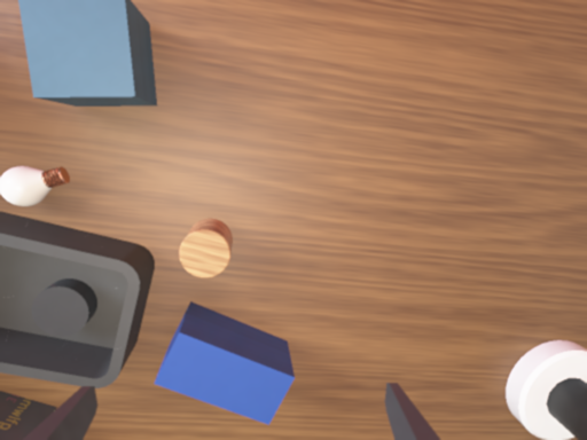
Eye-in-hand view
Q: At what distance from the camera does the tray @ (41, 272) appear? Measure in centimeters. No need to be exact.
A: roughly 27 cm
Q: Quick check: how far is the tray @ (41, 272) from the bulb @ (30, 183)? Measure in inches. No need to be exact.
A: roughly 3 in
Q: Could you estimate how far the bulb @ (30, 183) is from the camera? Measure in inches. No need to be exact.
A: roughly 9 in
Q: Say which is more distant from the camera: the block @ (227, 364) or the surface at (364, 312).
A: the surface at (364, 312)
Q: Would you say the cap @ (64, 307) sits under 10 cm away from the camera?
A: no
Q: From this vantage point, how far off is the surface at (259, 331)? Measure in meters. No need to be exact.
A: roughly 0.30 m
